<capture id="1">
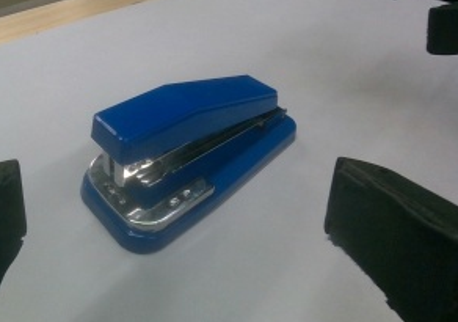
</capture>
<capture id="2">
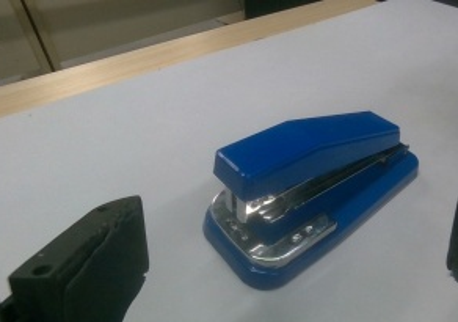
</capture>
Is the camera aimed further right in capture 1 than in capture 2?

Yes

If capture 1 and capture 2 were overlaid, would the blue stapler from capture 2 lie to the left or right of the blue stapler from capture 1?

Right

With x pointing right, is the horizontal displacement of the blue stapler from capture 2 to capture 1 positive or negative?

Negative

